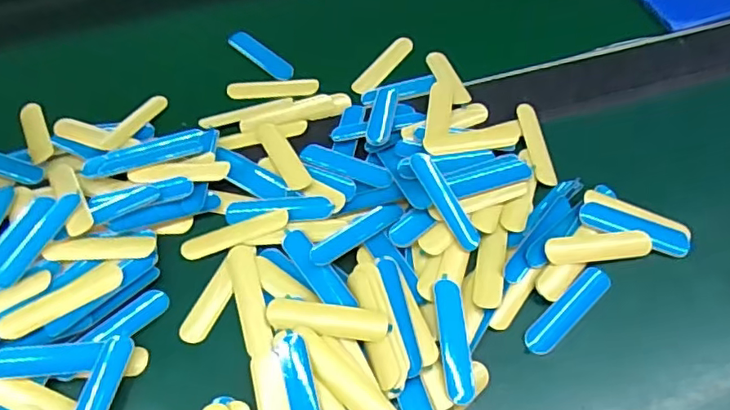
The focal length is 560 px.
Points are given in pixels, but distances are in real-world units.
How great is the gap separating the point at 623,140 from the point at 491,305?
150 mm

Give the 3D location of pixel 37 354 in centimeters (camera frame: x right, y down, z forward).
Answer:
(-16.4, 7.5, 28.4)

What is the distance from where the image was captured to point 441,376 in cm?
27.5

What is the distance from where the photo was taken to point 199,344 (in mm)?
296

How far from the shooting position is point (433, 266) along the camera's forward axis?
306 millimetres

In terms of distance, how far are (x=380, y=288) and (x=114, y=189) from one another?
0.563ft

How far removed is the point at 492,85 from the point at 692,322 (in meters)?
0.188

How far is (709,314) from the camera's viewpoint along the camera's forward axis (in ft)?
0.989

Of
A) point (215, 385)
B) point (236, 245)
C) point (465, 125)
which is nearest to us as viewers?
point (215, 385)

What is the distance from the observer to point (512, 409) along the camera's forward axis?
0.277 metres

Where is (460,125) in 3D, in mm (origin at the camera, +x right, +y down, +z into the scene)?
(61, -51, 362)

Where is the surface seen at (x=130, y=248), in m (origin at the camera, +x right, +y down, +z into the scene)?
(-0.131, 0.024, 0.316)

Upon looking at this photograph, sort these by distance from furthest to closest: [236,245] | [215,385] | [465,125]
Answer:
1. [465,125]
2. [236,245]
3. [215,385]

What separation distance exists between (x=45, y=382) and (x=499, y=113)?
0.988 feet

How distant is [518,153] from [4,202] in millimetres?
308

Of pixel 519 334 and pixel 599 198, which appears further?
pixel 599 198

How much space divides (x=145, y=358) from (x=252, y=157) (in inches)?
5.20

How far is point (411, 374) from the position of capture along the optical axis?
0.894ft

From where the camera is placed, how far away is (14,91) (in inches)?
33.32

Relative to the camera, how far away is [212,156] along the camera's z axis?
13.67 inches

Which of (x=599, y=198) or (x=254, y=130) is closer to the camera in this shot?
(x=599, y=198)

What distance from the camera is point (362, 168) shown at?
1.127 feet

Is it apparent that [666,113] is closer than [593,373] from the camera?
No
